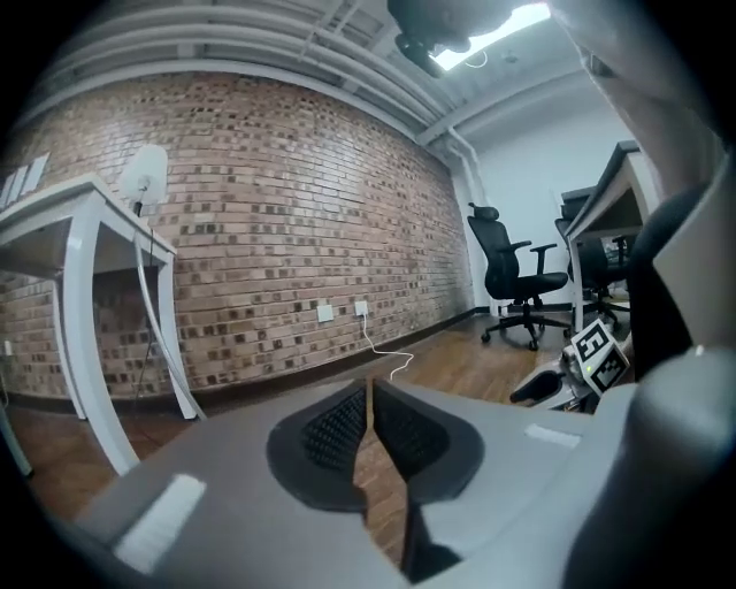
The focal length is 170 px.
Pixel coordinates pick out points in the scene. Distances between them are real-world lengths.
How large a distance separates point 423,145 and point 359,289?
2243 mm

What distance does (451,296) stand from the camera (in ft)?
6.165

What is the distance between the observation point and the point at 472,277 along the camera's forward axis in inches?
90.91

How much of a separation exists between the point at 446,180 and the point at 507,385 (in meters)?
2.712

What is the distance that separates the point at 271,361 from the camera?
2.577 feet

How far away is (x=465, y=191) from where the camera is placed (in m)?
2.235

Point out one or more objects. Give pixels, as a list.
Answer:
- office chair (512, 276)

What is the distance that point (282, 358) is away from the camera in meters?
0.820

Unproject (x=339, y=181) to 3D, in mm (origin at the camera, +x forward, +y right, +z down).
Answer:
(1106, -197, -803)

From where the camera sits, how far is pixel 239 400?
65.5 cm

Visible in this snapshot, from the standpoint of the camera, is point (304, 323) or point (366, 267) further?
point (366, 267)

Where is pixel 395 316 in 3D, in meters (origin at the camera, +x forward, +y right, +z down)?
(1.316, 0.212, 0.181)

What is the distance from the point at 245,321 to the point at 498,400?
114.7cm

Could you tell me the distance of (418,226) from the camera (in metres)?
1.597

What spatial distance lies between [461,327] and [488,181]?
2.004 m

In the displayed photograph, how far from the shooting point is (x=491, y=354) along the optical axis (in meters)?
0.917

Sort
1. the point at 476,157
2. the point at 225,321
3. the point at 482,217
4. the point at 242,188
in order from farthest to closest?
the point at 476,157
the point at 482,217
the point at 242,188
the point at 225,321

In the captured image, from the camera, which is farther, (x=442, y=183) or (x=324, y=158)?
(x=442, y=183)
